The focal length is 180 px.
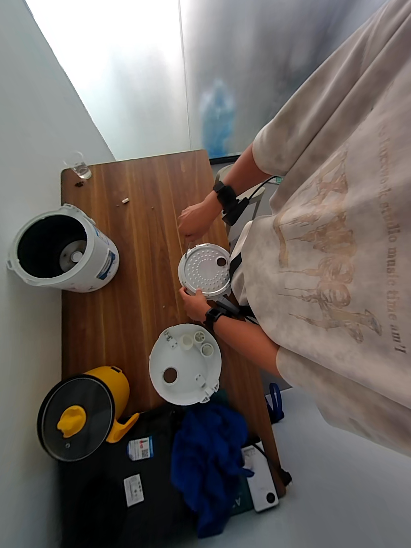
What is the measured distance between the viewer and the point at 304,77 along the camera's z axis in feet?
3.689

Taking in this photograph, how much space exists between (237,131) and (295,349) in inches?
64.93

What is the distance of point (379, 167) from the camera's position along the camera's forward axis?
0.165 m

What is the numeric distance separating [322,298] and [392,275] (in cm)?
7.2

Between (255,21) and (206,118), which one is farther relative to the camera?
(206,118)

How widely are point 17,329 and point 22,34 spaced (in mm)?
1327

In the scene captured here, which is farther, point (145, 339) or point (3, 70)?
point (3, 70)

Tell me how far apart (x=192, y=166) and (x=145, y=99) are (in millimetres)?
878

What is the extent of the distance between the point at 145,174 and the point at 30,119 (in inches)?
35.89

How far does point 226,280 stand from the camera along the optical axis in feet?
2.013

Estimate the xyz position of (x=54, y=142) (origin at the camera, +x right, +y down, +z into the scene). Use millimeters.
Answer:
(-964, -842, 1132)

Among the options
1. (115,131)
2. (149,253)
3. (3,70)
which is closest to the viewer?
(149,253)

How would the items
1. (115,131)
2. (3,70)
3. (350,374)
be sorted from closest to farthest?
1. (350,374)
2. (3,70)
3. (115,131)

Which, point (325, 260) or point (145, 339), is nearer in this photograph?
point (325, 260)

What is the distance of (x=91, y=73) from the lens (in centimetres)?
98.1

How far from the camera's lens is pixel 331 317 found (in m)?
0.219

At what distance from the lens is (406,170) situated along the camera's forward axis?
146 millimetres

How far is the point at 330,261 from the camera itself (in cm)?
21.7

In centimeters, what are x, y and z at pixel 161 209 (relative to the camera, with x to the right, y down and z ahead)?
(-16.8, -24.9, 68.2)

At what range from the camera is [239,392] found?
56.5 centimetres

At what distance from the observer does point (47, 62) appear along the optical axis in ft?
3.061

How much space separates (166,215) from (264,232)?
1.474 feet

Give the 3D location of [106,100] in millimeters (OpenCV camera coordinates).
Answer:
(-624, -1089, 1111)
